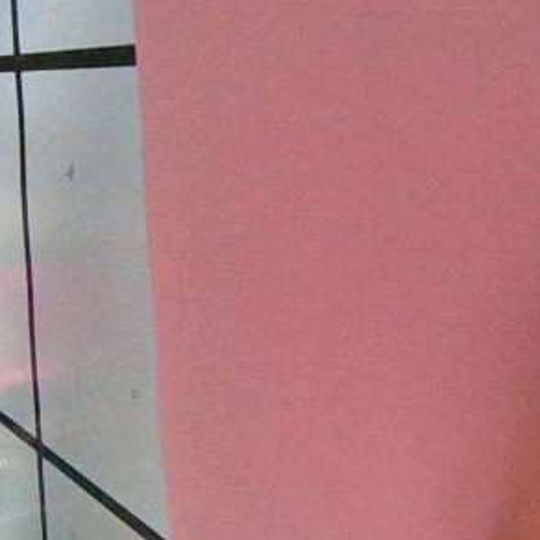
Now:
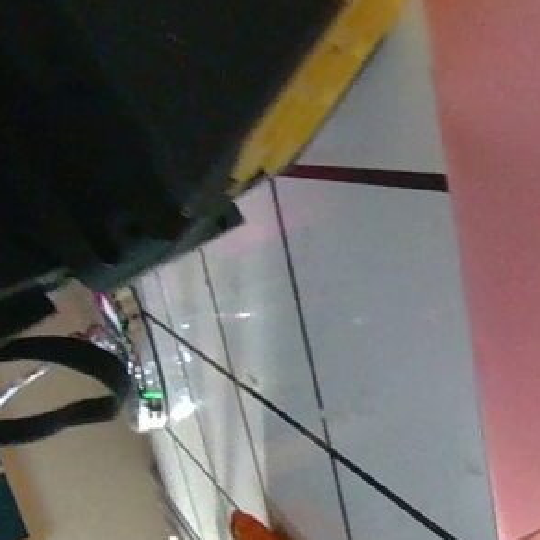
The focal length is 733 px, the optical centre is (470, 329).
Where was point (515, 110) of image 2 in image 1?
out of view
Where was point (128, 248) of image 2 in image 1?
moved
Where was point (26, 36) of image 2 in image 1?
out of view
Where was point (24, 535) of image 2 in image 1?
out of view
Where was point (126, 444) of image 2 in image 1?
out of view
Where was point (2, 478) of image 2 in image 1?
out of view
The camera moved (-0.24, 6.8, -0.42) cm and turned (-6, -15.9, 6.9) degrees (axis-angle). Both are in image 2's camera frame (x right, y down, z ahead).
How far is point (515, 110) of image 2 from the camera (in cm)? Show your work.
Same point in image 1: out of view, so can't triangulate
Estimated depth: about 12.9 cm
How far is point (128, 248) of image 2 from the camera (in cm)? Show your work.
Same point in image 1: it moved, so can't triangulate
Estimated depth: about 10.7 cm
